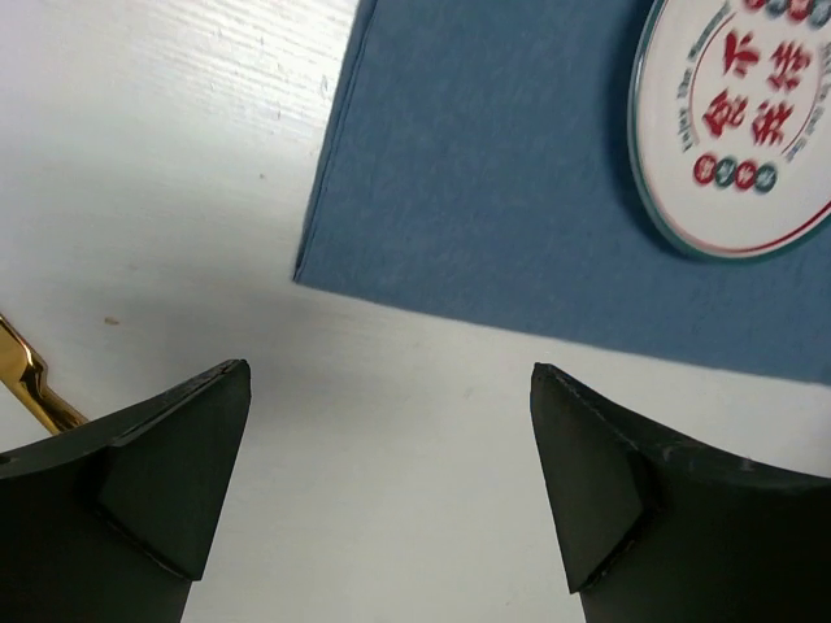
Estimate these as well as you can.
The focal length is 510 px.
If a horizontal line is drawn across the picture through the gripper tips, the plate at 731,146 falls above it.
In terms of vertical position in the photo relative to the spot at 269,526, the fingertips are further up.
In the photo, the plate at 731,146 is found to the right of the gripper.
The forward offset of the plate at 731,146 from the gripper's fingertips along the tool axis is 19.2 centimetres.
